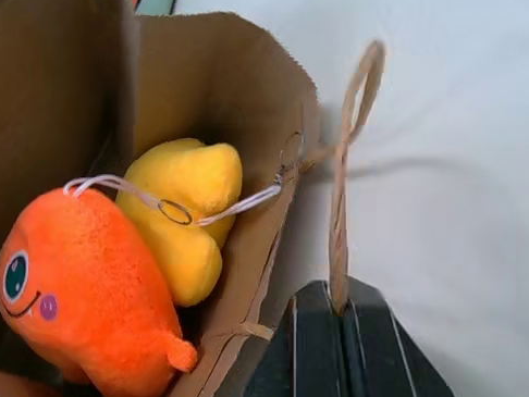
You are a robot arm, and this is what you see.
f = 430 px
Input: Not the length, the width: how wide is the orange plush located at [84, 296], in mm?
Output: 57 millimetres
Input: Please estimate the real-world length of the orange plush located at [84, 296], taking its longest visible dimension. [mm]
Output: 88 millimetres
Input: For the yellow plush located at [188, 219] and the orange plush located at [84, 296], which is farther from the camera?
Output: the yellow plush
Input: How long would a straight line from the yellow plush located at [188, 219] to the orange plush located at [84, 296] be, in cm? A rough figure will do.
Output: 5 centimetres
